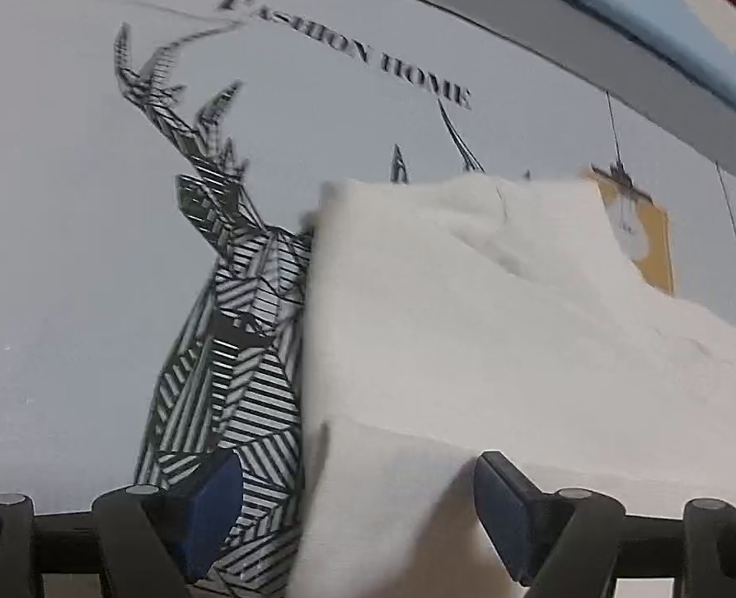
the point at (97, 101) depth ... 8.2 inches.
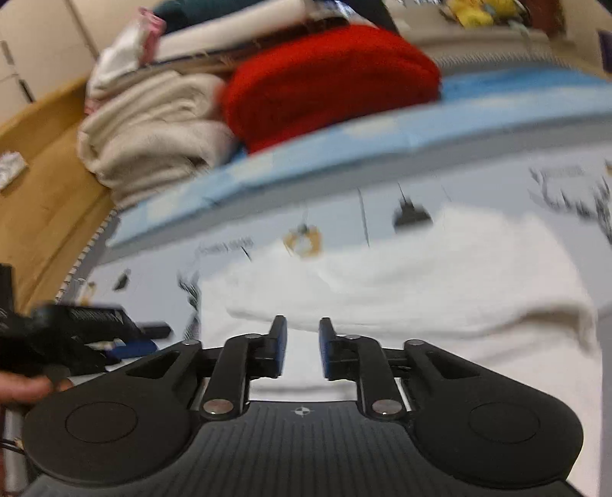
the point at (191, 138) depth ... 27.1 inches.
